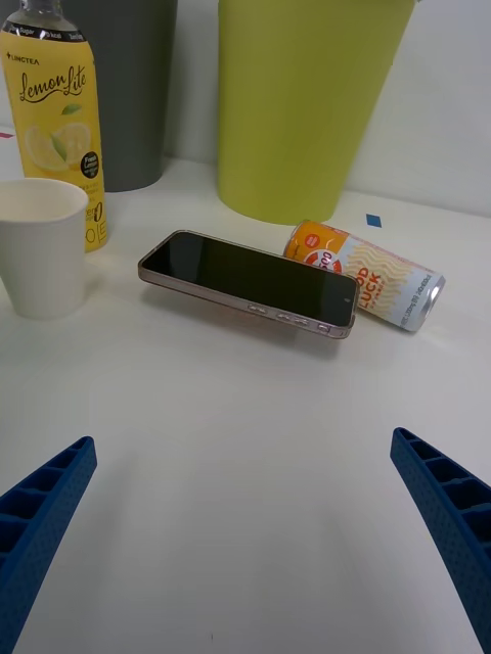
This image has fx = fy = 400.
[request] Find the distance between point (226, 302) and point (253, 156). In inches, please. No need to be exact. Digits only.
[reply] 9
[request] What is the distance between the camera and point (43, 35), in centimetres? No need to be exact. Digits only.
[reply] 27
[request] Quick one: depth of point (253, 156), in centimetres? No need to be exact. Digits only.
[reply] 44
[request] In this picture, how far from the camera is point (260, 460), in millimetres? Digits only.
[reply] 227
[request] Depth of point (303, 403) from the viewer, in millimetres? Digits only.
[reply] 265
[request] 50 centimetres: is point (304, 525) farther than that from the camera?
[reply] No.
